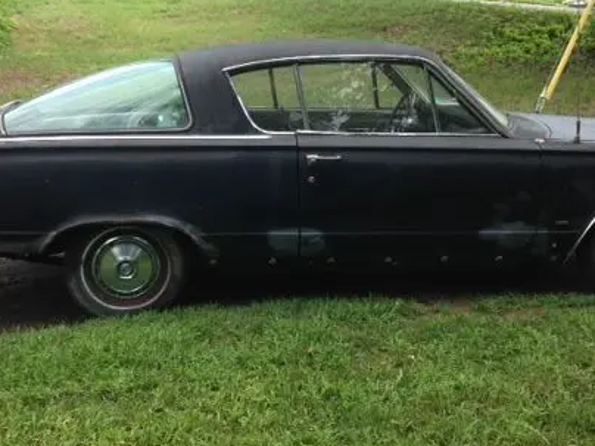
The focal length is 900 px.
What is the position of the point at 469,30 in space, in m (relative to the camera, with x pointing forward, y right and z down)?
(15.04, 2.90, -3.26)

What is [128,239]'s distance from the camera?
459cm

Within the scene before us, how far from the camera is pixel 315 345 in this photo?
13.4 ft

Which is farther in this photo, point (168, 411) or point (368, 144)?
point (368, 144)

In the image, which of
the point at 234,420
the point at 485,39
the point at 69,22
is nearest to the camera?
the point at 234,420

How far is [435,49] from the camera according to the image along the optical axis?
556 inches

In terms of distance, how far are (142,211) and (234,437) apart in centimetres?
158

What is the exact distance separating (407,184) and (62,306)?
2.02 metres

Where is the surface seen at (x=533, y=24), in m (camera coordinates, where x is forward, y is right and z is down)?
(14.87, 3.95, -3.33)

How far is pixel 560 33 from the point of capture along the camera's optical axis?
46.3 feet

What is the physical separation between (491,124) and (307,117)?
98 cm

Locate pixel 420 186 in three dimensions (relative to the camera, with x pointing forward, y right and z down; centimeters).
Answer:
(463, 64, -19)

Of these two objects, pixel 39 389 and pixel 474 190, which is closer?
pixel 39 389

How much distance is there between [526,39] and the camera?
13969mm

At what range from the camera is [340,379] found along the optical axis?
3.76 m

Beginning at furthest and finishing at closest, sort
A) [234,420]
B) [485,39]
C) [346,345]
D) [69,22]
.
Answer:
1. [69,22]
2. [485,39]
3. [346,345]
4. [234,420]

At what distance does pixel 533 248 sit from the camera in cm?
478

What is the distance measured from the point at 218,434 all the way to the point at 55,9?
1725 centimetres

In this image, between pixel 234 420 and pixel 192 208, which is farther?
pixel 192 208

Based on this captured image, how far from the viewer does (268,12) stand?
60.0ft

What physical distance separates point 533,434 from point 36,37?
48.5 feet

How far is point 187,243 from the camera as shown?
4.64 metres

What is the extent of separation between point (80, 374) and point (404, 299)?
190 cm
